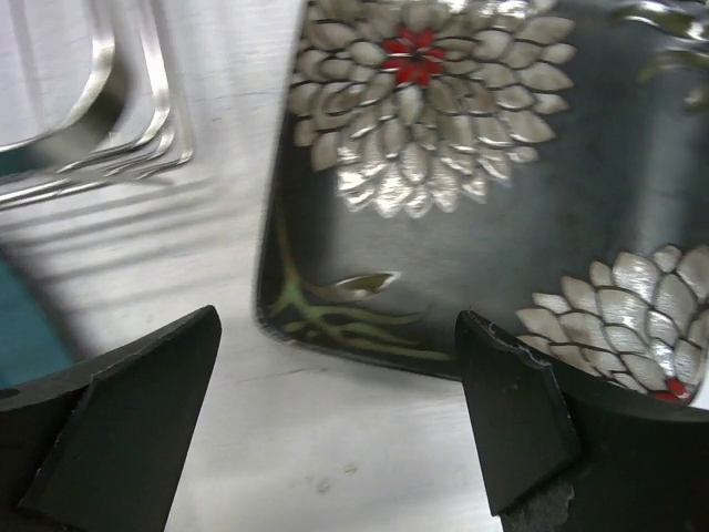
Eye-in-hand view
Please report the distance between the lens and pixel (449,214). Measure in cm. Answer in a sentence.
The distance from the camera to pixel (449,214) is 19.2 centimetres.

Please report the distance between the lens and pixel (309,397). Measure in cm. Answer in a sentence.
The distance from the camera to pixel (309,397) is 19.9 centimetres.

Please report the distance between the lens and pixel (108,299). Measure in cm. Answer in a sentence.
The distance from the camera to pixel (108,299) is 20.4 centimetres.

